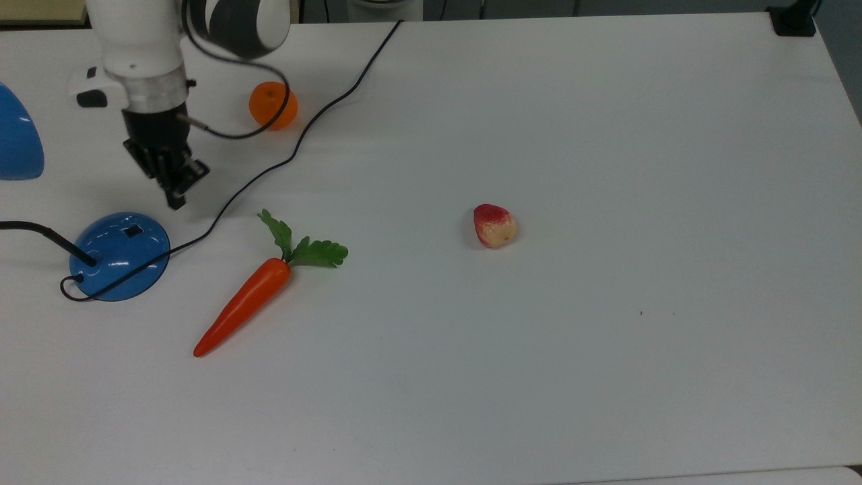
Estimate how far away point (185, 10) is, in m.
0.677
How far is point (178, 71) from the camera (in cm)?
69.5
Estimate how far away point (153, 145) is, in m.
0.739
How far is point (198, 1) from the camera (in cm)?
66.5
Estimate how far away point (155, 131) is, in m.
0.727
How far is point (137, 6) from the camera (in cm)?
61.4
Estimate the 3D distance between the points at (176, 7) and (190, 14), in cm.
1.9
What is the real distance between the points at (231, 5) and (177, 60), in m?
0.095
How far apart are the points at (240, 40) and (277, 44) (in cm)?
4.6
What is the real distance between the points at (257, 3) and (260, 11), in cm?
0.8
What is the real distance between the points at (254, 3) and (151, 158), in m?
0.264
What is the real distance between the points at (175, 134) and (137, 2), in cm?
17.4
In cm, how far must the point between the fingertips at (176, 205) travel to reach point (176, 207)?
1.2
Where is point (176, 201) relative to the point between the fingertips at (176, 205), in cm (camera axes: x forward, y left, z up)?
-2.0, -0.9, 0.4
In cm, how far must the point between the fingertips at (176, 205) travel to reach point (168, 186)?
5.1
